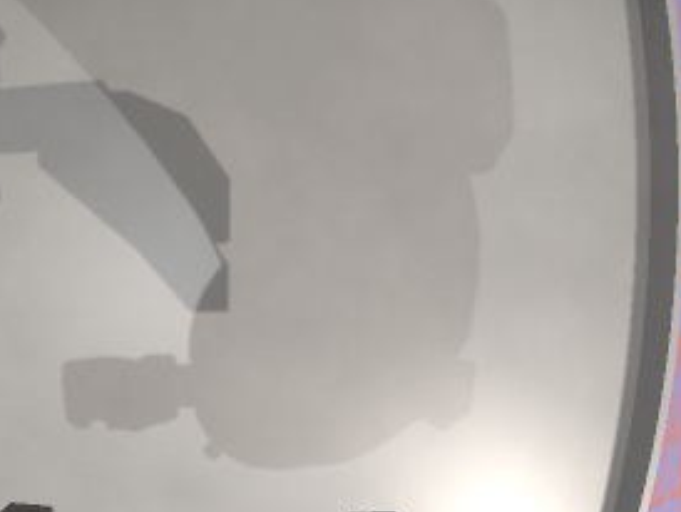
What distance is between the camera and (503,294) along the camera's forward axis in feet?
0.53

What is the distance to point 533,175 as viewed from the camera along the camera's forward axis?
160mm

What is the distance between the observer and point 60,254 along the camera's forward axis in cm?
14.5

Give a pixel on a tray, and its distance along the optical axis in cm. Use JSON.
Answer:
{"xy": [219, 267], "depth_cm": 15.1}

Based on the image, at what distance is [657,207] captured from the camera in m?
0.16

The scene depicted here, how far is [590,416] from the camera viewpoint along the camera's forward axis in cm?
17.0

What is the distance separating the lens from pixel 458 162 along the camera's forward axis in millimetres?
156

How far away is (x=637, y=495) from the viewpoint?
163 millimetres

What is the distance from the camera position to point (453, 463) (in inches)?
6.49
